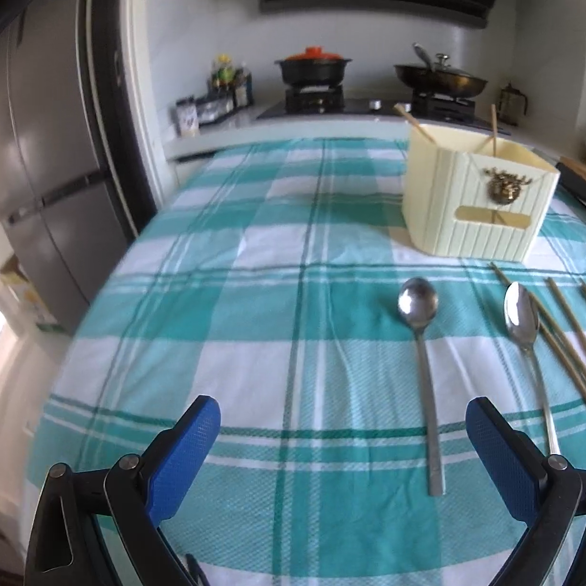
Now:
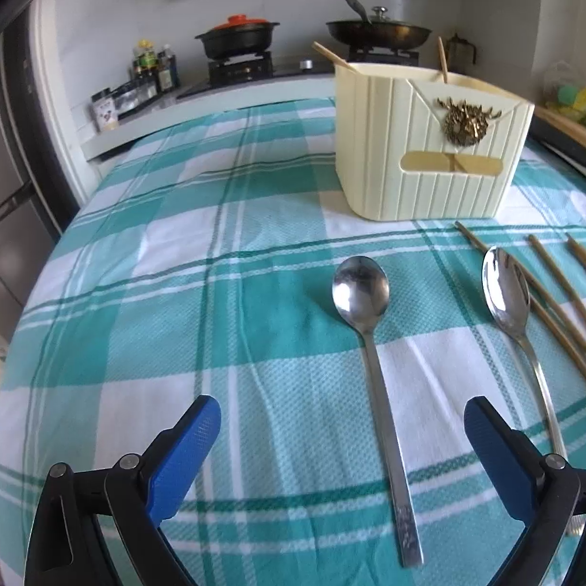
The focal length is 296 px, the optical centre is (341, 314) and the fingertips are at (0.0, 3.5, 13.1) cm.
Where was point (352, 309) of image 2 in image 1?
[411, 313]
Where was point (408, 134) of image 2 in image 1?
[462, 193]
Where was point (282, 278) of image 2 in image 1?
[361, 287]
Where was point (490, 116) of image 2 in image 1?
[523, 182]
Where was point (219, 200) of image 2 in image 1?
[307, 221]
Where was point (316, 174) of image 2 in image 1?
[386, 211]
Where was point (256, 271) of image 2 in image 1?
[341, 279]
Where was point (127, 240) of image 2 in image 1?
[225, 238]
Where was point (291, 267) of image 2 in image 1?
[367, 280]
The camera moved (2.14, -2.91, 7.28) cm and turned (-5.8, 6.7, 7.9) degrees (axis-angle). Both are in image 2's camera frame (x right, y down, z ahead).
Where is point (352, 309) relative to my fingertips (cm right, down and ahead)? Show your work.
Match in image 1: (411, 313)
Lens distortion: small
With the camera's turn undone = (411, 313) rotated by (5.8, -6.7, -7.9) degrees = (373, 276)
Parallax in y = 276 - 309 = -33 px
Pixels from centre = 276 - 314 = -38 px
Depth = (focal length × move down - pixels from centre × move ahead) / parallax = (296 × (-2.91) - (-38) × 7.28) / (-33) = (-861.36 - (-276.64)) / (-33) = -584.72 / (-33) = 17.7 cm
Right of the camera = (x - centre x) × depth / focal length = (352 - 341) × 17.7 / 296 = 0.7 cm
Down from the camera = (y - centre y) × depth / focal length = (309 - 314) × 17.7 / 296 = -0.3 cm
Offset = (right, down, depth) - fingertips = (0.7, -0.3, 17.7) - (0.0, 3.5, 13.1) = (0.7, -3.8, 4.6) cm
Between the fingers? no
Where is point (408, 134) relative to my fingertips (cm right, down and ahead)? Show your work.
Match in image 1: (462, 193)
Lens distortion: too large to triangulate
Depth ≈ 18.0 cm
Right of the camera ≈ 4.8 cm
Down from the camera ≈ -13.0 cm
Offset = (right, down, depth) - fingertips = (4.8, -13.0, 18.0) - (0.0, 3.5, 13.1) = (4.8, -16.5, 4.9) cm
Between the fingers? no
